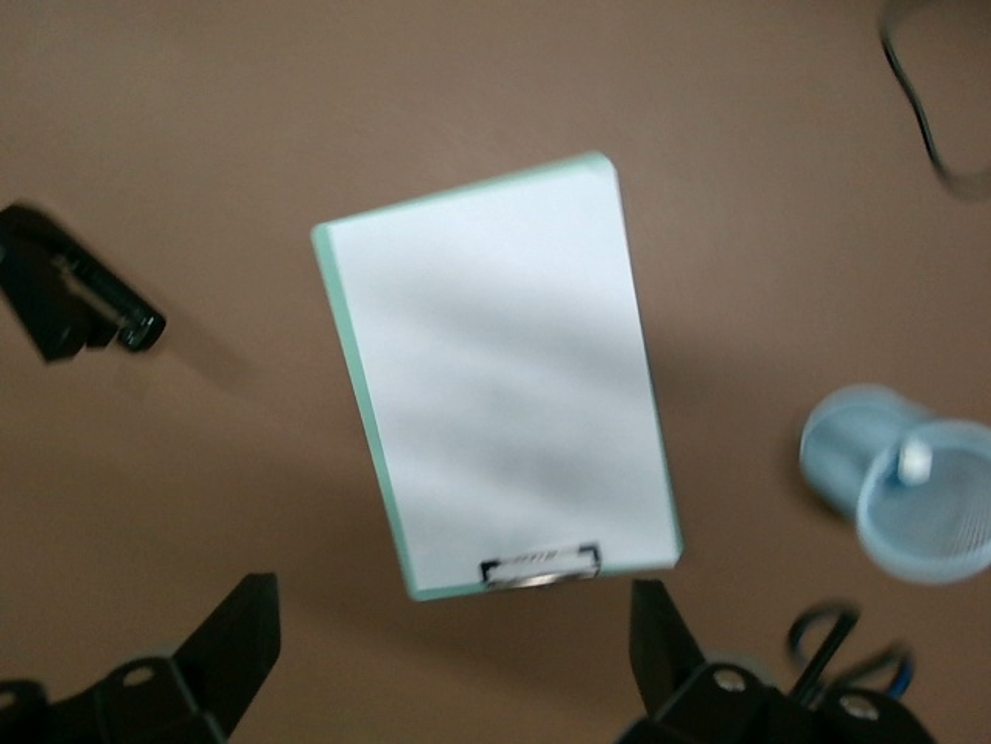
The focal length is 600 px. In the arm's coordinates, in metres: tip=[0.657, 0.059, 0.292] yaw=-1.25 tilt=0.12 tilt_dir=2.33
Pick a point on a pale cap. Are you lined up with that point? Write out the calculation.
Pale cap: pixel (914, 459)
Spot straight below the gripper: (522, 390)
Error right in the image ~ 0.220 m
Error up in the image ~ -0.015 m
Image right, in the arm's axes = (cos(yaw), sin(yaw)) = (cos(-1.25), sin(-1.25)) = (0.315, -0.949)
Image up, in the arm's axes = (-sin(yaw), cos(yaw)) = (0.949, 0.315)
Move = error right * image right + error up * image up = 0.220 * (0.315, -0.949) + (-0.015) * (0.949, 0.315) = (0.055, -0.214) m
New position = tip + move = (0.657, 0.059) + (0.055, -0.214) = (0.712, -0.155) m
Length of the move = sqrt(0.055**2 + (-0.214)**2) = 0.221 m
Lined up (within 0.02 m)? 0.221 >= 0.02, so no
